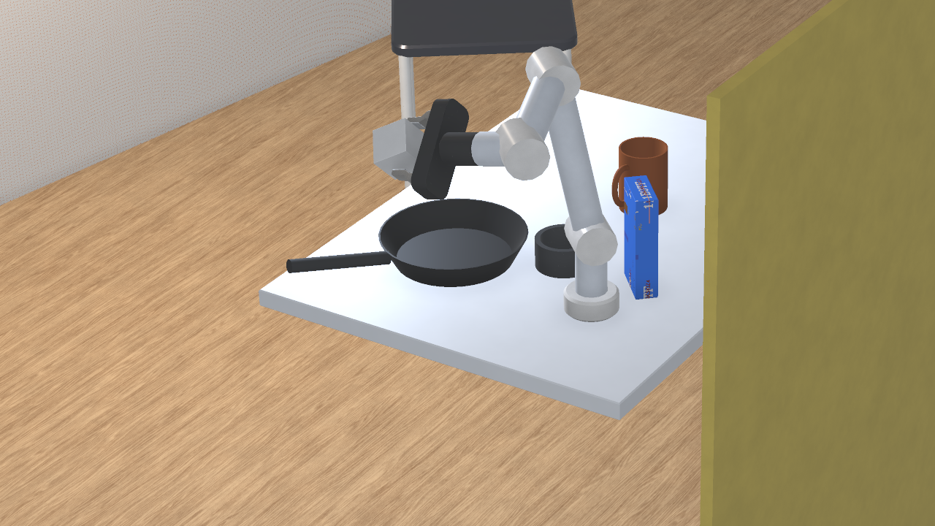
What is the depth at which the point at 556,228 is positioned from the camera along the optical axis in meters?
3.973

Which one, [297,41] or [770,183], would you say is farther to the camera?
[297,41]

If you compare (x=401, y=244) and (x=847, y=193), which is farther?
(x=401, y=244)

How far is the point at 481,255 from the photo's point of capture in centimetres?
398.9

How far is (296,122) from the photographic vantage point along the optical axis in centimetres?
655.4

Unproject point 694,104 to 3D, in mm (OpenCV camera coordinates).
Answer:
(600, -420, 6575)

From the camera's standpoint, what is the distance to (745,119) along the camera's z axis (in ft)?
10.936

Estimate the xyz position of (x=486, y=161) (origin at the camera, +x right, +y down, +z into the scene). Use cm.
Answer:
(2.7, -14.4, 352.1)

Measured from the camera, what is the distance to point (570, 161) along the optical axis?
3.677m

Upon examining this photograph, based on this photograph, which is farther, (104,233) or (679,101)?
(679,101)

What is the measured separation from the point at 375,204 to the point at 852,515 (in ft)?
7.574

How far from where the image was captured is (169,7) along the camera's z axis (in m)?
6.393

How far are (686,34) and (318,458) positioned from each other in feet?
7.549

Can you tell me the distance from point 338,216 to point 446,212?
2.026 metres

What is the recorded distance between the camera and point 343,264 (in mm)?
3884

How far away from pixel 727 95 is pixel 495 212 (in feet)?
2.782

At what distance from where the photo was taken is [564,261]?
3907 millimetres
